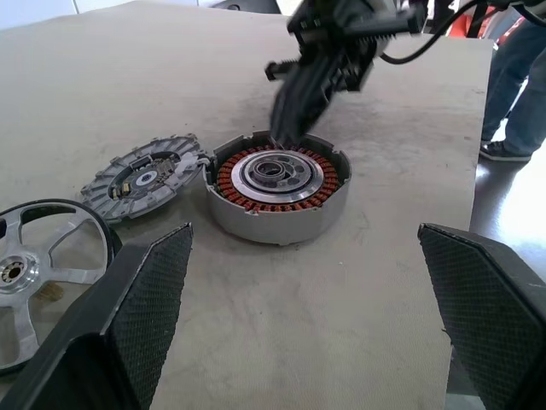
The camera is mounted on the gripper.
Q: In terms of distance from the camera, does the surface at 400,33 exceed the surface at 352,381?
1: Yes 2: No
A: 1: Yes
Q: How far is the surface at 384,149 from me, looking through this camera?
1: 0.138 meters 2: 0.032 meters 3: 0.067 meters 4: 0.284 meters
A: 4: 0.284 meters
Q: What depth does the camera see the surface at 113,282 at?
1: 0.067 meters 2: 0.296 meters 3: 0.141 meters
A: 1: 0.067 meters
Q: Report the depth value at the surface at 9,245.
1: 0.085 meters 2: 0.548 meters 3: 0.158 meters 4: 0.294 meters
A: 3: 0.158 meters
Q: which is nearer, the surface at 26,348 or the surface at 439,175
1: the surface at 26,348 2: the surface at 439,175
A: 1: the surface at 26,348
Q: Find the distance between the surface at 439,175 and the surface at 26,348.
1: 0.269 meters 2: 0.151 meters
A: 1: 0.269 meters
